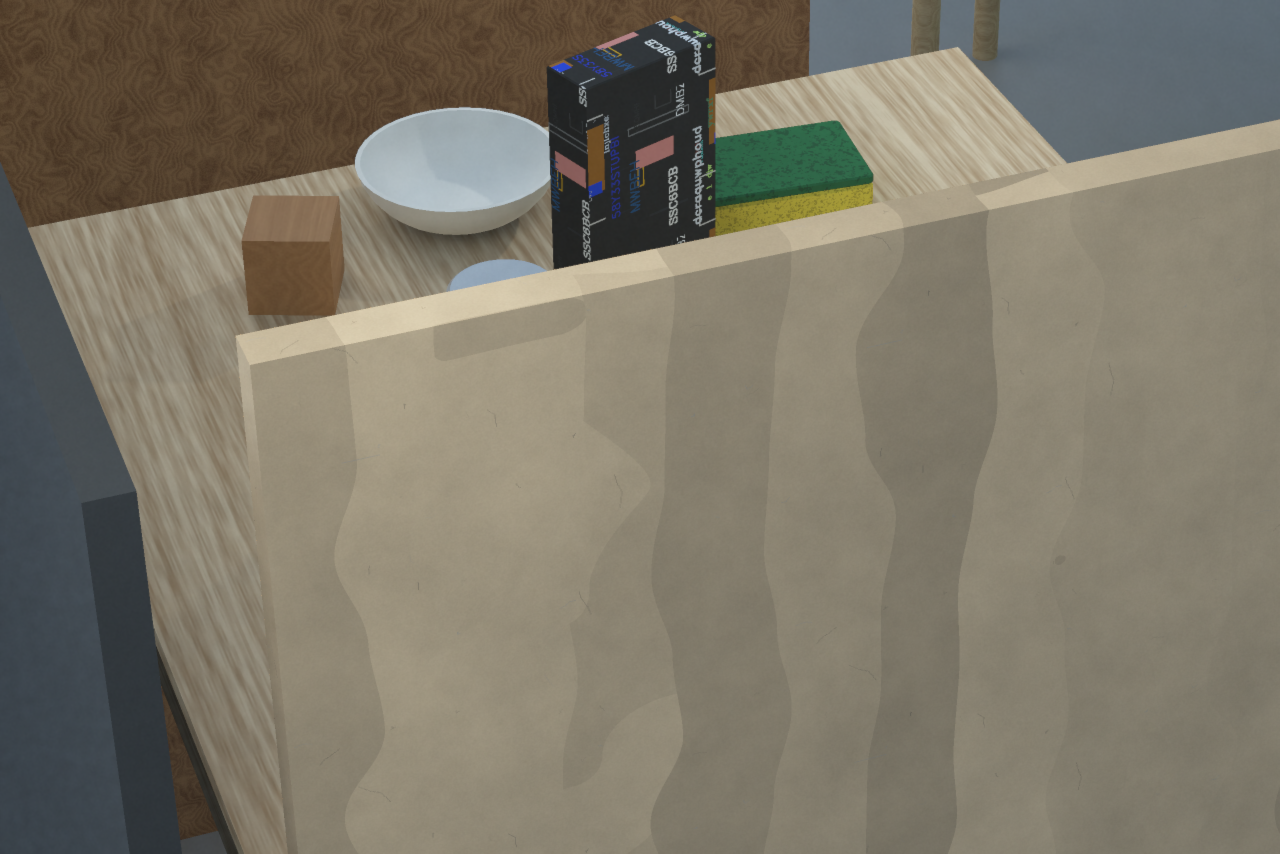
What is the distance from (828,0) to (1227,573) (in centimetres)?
248.0

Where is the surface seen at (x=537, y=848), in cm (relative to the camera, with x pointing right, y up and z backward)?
(-4.1, -17.0, -133.8)

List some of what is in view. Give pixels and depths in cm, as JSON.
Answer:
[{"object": "sponge", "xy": [788, 176], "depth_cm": 196.0}, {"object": "cube", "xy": [293, 255], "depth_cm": 187.8}]

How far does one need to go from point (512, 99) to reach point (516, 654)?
115.2cm

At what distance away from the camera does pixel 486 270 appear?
171.0 centimetres

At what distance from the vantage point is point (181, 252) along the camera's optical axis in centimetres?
195.9

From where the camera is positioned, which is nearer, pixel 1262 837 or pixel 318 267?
pixel 1262 837

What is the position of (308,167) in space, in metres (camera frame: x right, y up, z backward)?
(-0.236, 0.184, -2.353)

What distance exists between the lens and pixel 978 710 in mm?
1383

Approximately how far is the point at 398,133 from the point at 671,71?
0.268 meters

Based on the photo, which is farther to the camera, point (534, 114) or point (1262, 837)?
point (534, 114)

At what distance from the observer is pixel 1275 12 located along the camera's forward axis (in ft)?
12.367

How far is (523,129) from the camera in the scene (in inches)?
79.18

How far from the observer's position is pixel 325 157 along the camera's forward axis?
2.353 metres

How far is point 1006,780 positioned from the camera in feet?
4.634

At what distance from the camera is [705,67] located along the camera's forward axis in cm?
181.6

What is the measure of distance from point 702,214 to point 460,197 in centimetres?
19.4

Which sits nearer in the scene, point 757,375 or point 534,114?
point 757,375
